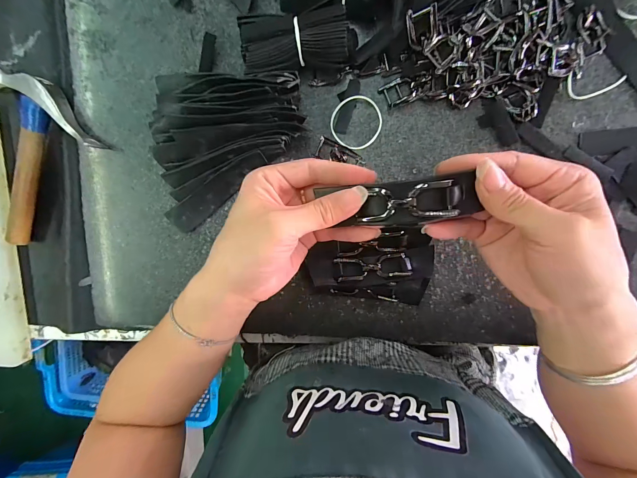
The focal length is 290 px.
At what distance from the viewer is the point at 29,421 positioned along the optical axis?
1386 millimetres

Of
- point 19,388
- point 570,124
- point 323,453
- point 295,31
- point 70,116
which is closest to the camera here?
point 323,453

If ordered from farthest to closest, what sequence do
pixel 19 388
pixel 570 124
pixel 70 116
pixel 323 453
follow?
pixel 19 388, pixel 70 116, pixel 570 124, pixel 323 453

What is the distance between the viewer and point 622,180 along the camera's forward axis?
0.25 meters

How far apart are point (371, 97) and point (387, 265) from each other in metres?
0.16

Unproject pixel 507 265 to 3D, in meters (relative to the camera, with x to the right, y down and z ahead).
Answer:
(0.137, 0.020, 0.207)

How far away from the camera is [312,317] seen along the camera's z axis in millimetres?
297

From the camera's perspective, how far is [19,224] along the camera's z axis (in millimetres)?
310

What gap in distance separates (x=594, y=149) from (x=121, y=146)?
1.461 feet

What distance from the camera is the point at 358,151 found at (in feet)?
0.89

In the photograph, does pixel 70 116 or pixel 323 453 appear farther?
pixel 70 116

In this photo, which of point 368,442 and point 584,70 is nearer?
point 368,442

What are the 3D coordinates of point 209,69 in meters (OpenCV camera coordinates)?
(-0.102, -0.159, 0.268)

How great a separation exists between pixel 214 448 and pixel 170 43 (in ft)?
1.12

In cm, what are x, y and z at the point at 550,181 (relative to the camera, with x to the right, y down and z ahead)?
(14.1, -3.5, 17.4)

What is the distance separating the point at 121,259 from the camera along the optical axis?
0.31m

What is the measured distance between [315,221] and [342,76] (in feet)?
0.52

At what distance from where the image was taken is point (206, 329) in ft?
0.70

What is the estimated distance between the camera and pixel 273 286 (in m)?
0.21

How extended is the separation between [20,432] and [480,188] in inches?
84.92

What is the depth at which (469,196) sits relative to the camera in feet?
0.60

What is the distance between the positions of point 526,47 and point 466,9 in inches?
2.27

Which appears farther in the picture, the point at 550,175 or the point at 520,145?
the point at 520,145
